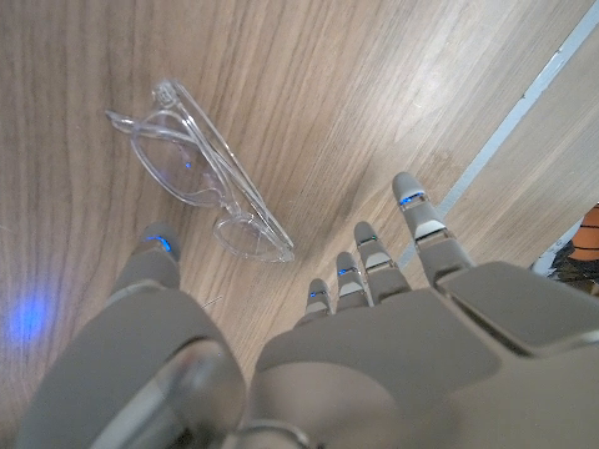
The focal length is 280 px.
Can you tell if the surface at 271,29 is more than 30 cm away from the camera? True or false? false
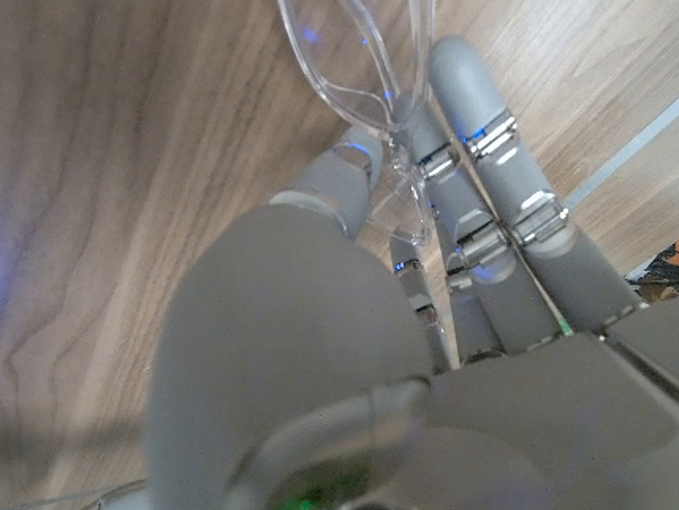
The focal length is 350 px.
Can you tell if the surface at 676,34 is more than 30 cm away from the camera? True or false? false
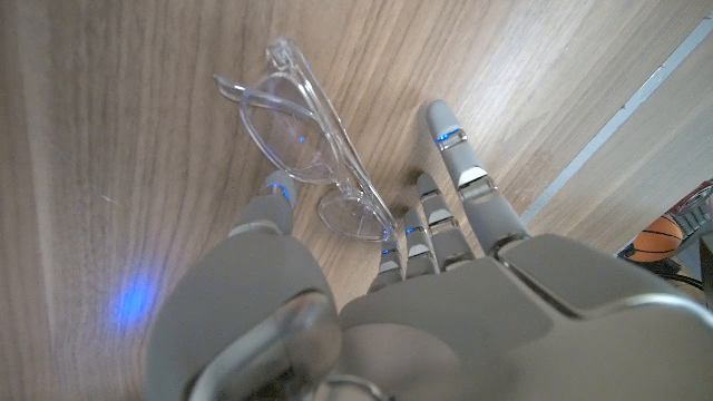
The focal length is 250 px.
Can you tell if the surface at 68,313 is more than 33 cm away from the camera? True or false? false
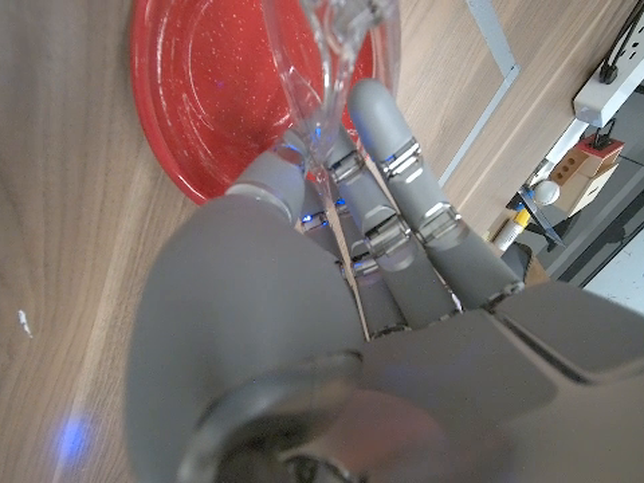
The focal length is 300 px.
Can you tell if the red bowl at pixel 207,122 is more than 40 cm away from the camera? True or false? false
